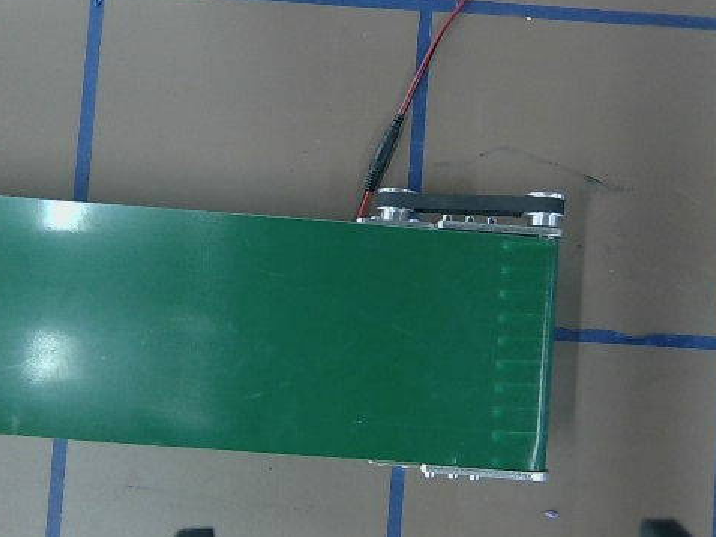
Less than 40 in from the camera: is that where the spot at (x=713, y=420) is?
yes
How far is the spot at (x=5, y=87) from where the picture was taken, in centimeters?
~51.7 cm
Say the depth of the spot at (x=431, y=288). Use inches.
~17.4 in
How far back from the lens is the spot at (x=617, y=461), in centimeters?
~50.4 cm
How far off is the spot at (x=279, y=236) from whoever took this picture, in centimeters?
~44.3 cm
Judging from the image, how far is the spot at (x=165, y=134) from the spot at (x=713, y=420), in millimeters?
~457 mm
